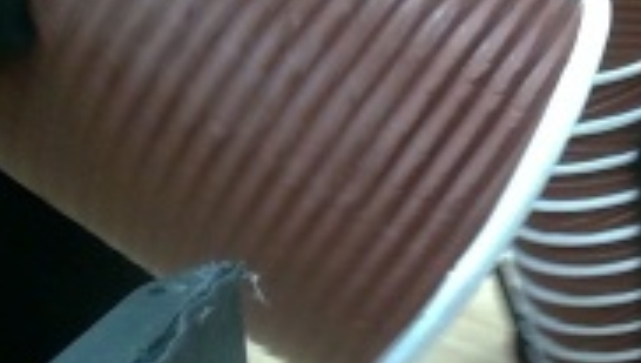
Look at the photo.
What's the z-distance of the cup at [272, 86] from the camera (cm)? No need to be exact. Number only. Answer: 11
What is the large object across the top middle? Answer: It is a brown ribbed cup with a white rim.
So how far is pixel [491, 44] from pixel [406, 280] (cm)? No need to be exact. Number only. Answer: 4
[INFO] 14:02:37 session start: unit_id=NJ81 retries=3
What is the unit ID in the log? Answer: The unit ID is NJ81.
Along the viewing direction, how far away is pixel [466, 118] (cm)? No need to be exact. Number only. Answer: 11
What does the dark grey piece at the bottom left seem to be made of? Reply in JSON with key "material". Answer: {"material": "rubber or soft plastic"}
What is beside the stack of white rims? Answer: A single ribbed brown cup is next to the stack, on its left.
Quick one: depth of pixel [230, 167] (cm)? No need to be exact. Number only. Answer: 12
